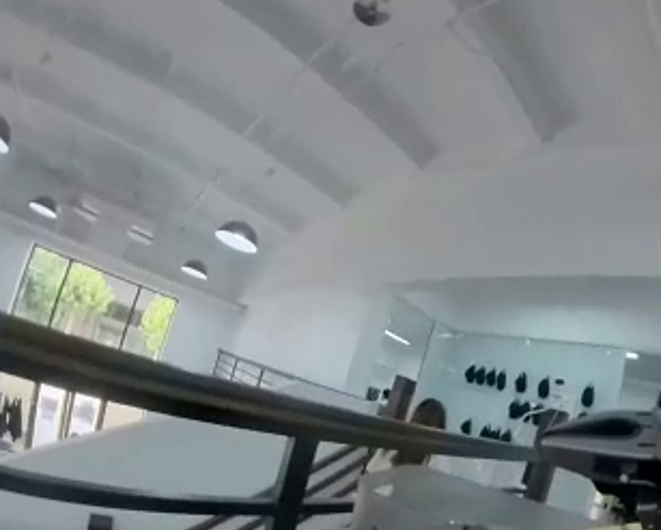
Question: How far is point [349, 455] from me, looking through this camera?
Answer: 2.37 m

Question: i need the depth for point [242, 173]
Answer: 5.15 m

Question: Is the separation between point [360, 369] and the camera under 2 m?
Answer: no

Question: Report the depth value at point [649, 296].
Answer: 1.64 m

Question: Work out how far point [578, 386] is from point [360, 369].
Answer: 2.65 m

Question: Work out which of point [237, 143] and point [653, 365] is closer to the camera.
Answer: point [653, 365]

